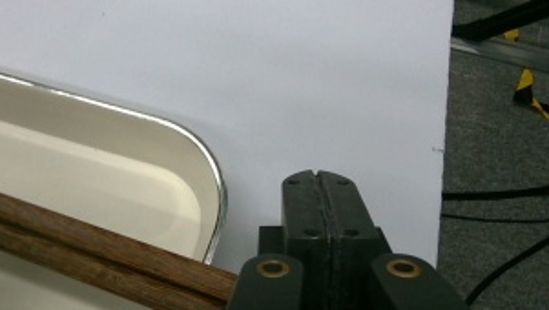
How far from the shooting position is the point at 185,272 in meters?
0.082

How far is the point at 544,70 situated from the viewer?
1.027 metres

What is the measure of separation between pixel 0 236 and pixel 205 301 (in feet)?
0.173

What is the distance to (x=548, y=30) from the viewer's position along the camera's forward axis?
1.098 m

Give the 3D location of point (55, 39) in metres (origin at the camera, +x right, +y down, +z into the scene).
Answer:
(-0.086, -0.045, 0.159)

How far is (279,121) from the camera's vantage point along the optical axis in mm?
146

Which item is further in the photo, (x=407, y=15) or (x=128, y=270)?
(x=407, y=15)

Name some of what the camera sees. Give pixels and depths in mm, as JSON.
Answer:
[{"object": "wooden chopsticks", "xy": [68, 245], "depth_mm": 87}]

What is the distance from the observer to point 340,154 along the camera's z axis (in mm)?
140

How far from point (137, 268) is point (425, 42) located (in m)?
0.148

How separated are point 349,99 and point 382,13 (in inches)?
2.08

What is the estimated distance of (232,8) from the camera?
6.91 inches

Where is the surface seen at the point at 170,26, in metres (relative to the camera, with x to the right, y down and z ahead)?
(-0.043, -0.053, 0.167)

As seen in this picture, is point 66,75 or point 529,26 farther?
point 529,26

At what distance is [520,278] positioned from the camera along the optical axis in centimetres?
74.6

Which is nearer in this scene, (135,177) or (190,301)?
(190,301)

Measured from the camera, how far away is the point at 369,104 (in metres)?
0.153

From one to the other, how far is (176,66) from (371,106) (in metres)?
0.077
